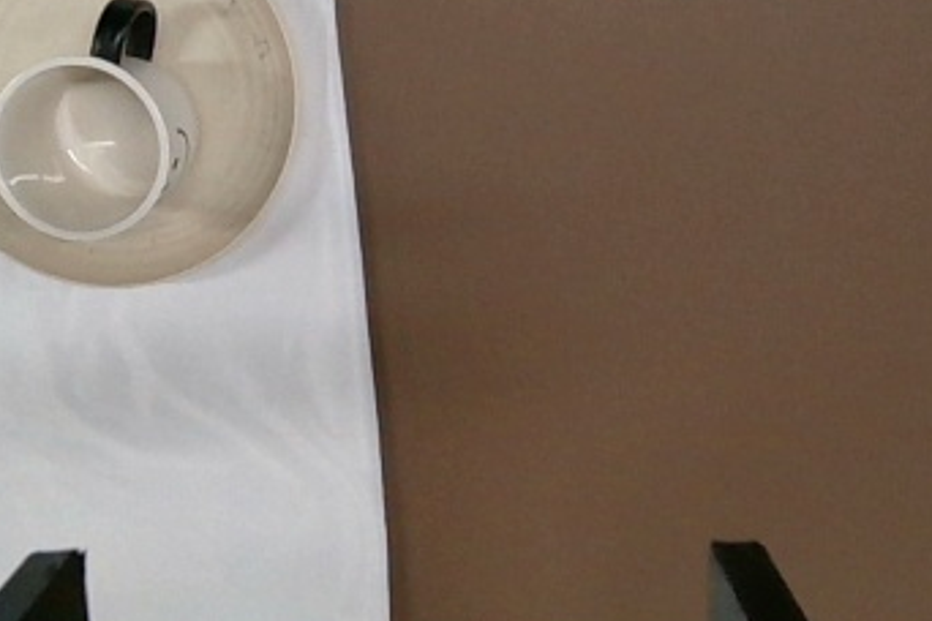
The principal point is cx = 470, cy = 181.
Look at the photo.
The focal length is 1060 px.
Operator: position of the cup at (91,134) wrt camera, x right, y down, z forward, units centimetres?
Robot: (-22.5, -2.8, 62.7)
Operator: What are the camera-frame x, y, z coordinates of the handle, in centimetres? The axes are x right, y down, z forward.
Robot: (-18.1, -8.2, 55.6)
